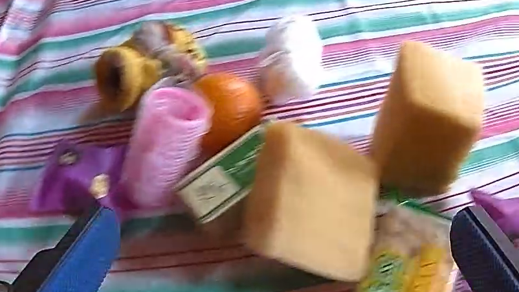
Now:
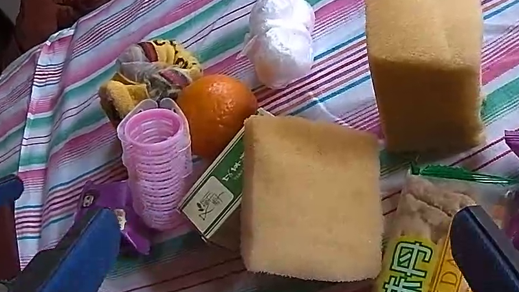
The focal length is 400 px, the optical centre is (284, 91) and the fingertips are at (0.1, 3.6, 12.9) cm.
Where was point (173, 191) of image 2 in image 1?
[175, 171]
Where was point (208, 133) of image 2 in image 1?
[222, 125]
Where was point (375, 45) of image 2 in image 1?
[407, 91]
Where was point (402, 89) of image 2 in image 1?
[424, 130]
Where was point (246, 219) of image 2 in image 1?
[260, 210]
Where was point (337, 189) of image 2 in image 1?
[343, 201]
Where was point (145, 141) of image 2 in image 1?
[170, 116]
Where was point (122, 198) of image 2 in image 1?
[104, 165]
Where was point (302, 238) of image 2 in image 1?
[312, 236]
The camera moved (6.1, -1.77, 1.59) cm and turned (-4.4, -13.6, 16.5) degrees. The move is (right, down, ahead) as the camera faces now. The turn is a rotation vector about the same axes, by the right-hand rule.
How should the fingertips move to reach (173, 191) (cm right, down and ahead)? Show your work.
Same point in image 1: (175, 171)
Lens distortion: small
Without the rotation = (175, 171) rotated by (4.4, 13.6, -16.5) degrees = (294, 151)
Disparity in x = 294 − 173 = 121 px
Pixels from centre = 294 − 284 = 10 px
Depth = (focal length × move right − pixels from centre × move ahead) / disparity = (400 × 6.1 − 10 × 1.59) / 121 = (2440 − 15.9) / 121 = 2424.1 / 121 = 20.0 cm
Right of the camera ≈ -5.8 cm
Down from the camera ≈ 5.3 cm
From the fingertips = (right, down, depth) − fingertips = (-5.8, 5.3, 20.0) − (0.1, 3.6, 12.9) = (-5.9, 1.7, 7.1) cm
Would closing now pinch that exact spot? no
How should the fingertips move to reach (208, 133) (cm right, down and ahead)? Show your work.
Same point in image 1: (222, 125)
Lens distortion: small
Without the rotation = (222, 125) rotated by (4.4, 13.6, -16.5) degrees = (324, 97)
Disparity in x = 324 − 208 = 116 px
Pixels from centre = 324 − 284 = 40 px
Depth = (focal length × move right − pixels from centre × move ahead) / disparity = (400 × 6.1 − 40 × 1.59) / 116 = (2440 − 63.6) / 116 = 2376.4 / 116 = 20.5 cm
Right of the camera = (x − centre x) × depth / focal length = (208 − 284) × 20.5 / 400 = -3.9 cm
Down from the camera = (y − centre y) × depth / focal length = (133 − 91) × 20.5 / 400 = 2.2 cm
From the fingertips = (right, down, depth) − fingertips = (-3.9, 2.2, 20.5) − (0.1, 3.6, 12.9) = (-4.0, -1.4, 7.6) cm
Would closing now pinch that exact spot? no
